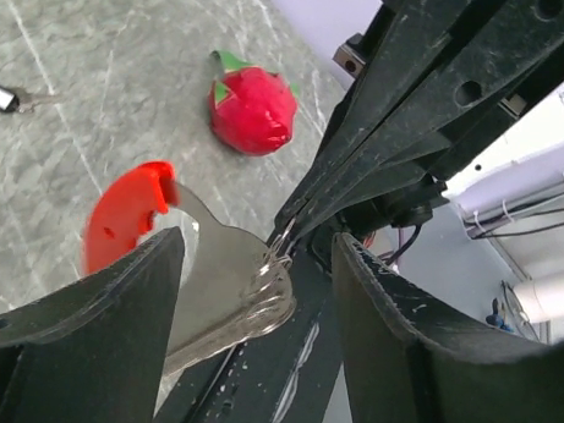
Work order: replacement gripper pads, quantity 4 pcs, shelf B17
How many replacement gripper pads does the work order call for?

The work order calls for 4 pieces.

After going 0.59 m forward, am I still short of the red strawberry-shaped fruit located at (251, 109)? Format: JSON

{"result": false}

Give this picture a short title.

Gripper above a speckled surface

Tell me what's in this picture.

Dark gripper parts reach over a speckled grey surface, near a greyish-tan object with a bright orange-red part and a round red fruit-like item with green tips.

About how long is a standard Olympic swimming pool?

50 metres

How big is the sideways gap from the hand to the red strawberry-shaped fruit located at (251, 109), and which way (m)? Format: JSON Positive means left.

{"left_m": 0.021}

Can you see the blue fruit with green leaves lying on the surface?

It's red, not blue.

